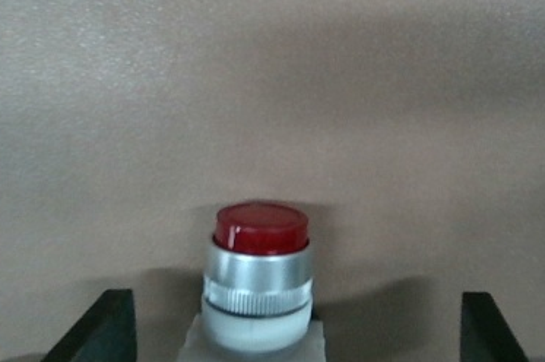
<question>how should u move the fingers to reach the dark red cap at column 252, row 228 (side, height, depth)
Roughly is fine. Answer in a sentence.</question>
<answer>To bring the fingertips to the dark red cap at column 252, row 228, the gripper must move 1 cm left, 4 cm up and 2 cm back.</answer>
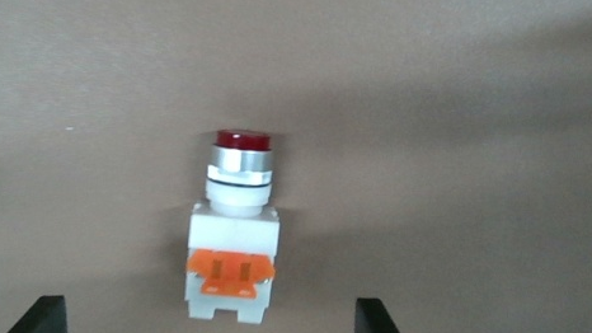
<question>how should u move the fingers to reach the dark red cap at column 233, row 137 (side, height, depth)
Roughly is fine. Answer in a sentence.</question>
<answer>To bring the fingertips to the dark red cap at column 233, row 137, the gripper must move 1 cm right, 6 cm up and 5 cm forward.</answer>
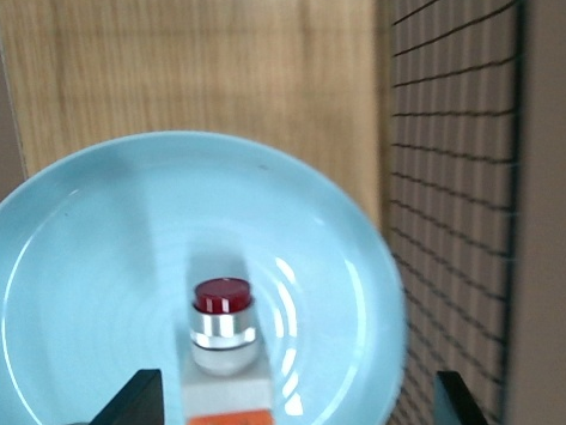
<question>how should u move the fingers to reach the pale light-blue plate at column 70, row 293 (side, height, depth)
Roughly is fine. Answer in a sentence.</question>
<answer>To bring the fingertips to the pale light-blue plate at column 70, row 293, the gripper must move 10 cm left, 3 cm up and 3 cm forward.</answer>
